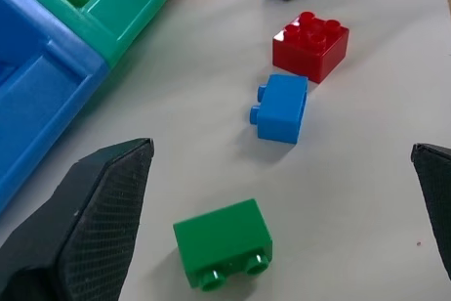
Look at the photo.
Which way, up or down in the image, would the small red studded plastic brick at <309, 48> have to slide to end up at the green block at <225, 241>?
down
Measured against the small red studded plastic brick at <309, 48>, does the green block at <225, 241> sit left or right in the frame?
left
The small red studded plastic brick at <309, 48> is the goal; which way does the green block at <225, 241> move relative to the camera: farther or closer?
farther
